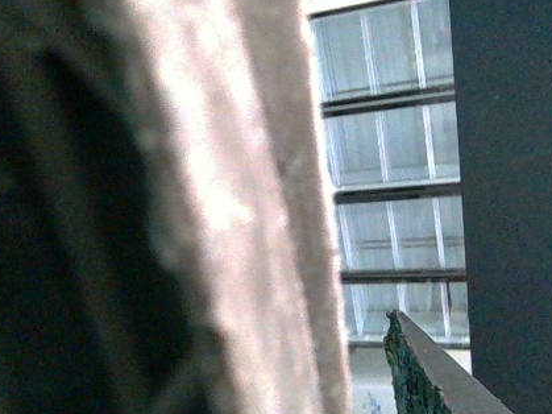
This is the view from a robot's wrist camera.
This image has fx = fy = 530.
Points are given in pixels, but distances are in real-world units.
Point (423, 368) and point (441, 357) sit about 0.5cm from each other.
The image puts point (441, 357) at a depth of 8.6cm.
The z-distance from the camera to point (423, 368) is 8.2cm.
Measured from the camera, point (453, 365) is 8.1cm away.
Point (447, 376) has a depth from the camera of 8.0cm.
Point (447, 376) lies at a distance from point (453, 365) of about 0.2cm.
